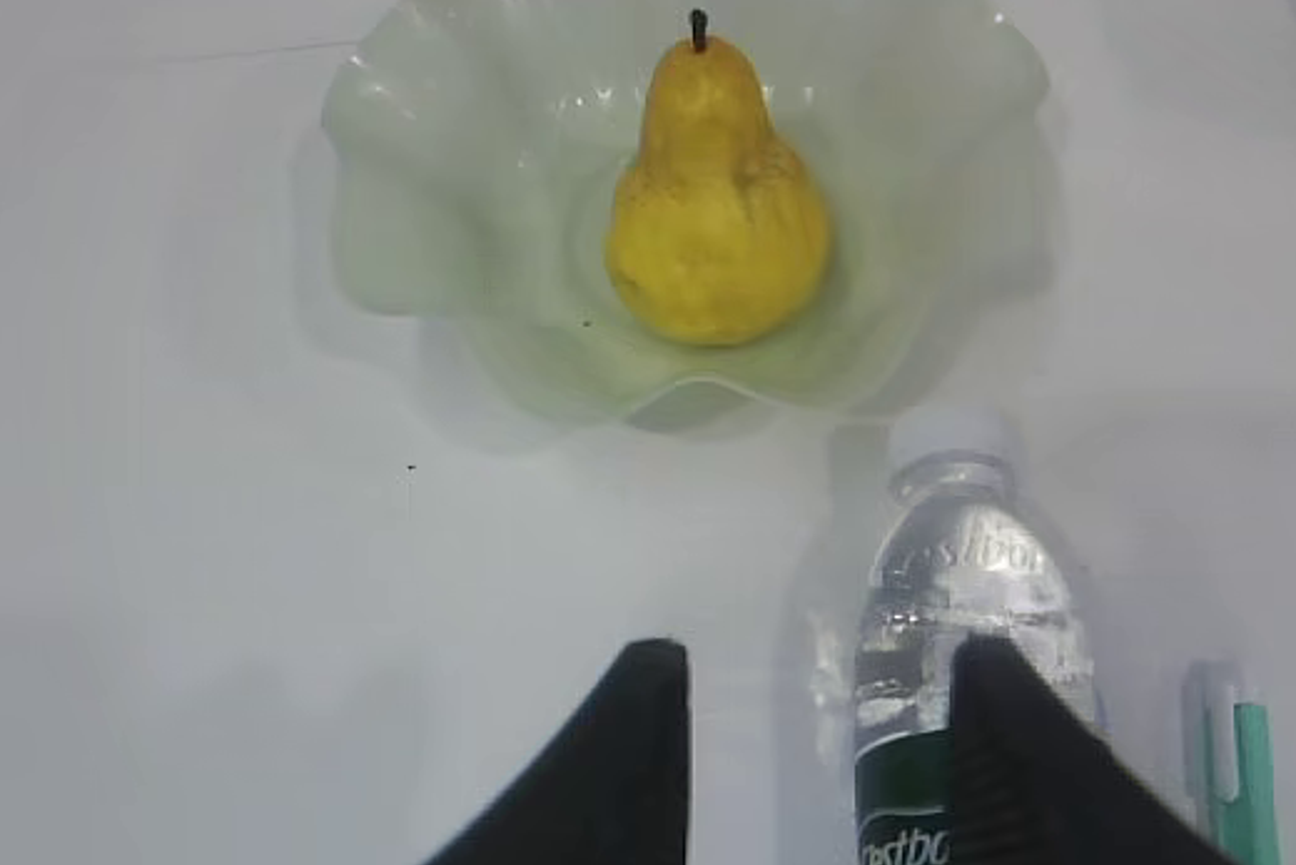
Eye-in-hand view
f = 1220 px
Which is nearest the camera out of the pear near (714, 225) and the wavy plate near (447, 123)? In the comparison between the pear near (714, 225) and the wavy plate near (447, 123), the closer to the camera is the pear.
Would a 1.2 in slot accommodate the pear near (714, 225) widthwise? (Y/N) N
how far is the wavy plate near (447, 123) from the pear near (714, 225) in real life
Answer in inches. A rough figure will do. The 3D distance between the pear near (714, 225) and the wavy plate near (447, 123) comes to 4 in.
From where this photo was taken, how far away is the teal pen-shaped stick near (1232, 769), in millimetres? Along the camera's viewing axis, the teal pen-shaped stick near (1232, 769) is 309 mm out.
